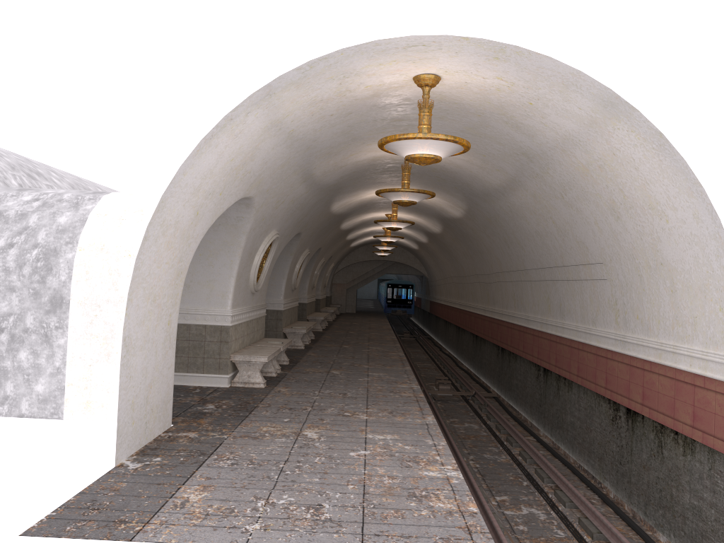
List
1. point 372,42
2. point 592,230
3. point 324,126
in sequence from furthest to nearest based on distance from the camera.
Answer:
point 592,230
point 324,126
point 372,42

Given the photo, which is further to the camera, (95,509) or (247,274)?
(247,274)

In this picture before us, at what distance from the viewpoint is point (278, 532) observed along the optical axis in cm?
431

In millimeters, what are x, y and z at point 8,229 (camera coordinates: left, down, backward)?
(4249, -506, -7543)

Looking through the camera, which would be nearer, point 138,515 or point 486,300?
point 138,515

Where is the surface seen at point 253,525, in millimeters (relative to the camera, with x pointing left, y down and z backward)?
(765, 1791, -4418)

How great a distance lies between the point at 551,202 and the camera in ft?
30.9

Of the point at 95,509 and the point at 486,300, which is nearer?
the point at 95,509

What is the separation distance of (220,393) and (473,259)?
10870 mm

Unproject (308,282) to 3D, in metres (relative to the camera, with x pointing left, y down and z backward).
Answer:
(1.87, 0.38, -22.00)

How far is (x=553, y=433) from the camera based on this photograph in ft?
37.8

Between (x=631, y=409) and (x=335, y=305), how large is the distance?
26810mm

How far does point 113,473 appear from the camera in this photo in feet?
17.8

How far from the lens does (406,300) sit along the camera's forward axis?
44.9 m

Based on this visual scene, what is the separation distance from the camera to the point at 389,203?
692 inches

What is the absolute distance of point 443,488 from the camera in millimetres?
5430

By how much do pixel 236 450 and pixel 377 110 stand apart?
444cm

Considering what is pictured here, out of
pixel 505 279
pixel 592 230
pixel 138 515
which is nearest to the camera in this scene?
pixel 138 515

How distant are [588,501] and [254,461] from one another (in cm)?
427

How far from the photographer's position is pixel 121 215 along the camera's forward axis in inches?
304

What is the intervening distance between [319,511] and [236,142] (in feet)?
12.2

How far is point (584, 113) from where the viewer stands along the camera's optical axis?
20.9 feet

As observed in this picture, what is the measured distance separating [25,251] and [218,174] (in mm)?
2669
